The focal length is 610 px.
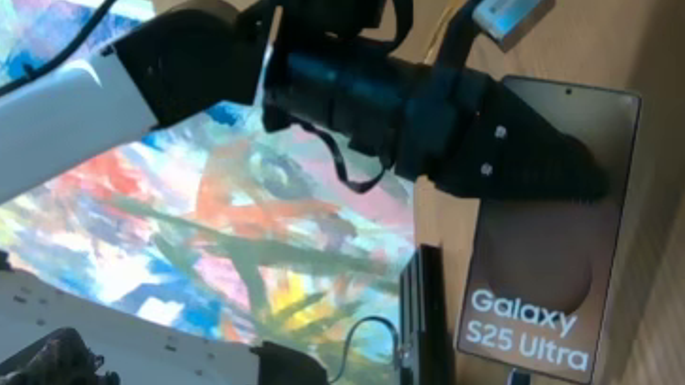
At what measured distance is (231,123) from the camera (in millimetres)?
1032

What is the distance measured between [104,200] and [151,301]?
0.324 meters

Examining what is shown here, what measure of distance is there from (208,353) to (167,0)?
60.9cm

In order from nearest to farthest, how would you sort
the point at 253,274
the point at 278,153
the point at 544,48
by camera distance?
the point at 544,48, the point at 278,153, the point at 253,274

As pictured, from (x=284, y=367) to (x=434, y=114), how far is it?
25.7 cm

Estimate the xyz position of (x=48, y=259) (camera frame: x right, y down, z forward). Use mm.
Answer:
(-623, 138, 1351)

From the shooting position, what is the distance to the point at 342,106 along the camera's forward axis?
34.4 centimetres

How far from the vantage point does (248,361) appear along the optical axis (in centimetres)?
47.0

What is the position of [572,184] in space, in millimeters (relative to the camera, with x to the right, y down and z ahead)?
(121, -5, 316)

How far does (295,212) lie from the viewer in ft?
3.868

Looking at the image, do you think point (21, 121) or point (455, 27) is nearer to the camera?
point (455, 27)

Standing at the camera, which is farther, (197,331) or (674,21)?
(197,331)

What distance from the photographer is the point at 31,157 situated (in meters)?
0.359

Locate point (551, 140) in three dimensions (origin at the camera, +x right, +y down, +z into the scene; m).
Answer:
(0.110, -0.027, 0.314)

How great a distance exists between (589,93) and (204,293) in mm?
1192

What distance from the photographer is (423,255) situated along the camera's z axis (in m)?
0.630

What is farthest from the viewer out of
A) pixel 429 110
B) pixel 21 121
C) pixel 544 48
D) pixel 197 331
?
pixel 197 331

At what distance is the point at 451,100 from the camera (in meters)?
0.310

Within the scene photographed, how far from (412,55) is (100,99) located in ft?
2.009

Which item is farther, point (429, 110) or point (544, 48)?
point (544, 48)

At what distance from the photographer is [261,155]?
1082 millimetres

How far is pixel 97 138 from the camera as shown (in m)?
0.358

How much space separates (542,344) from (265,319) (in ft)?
3.829
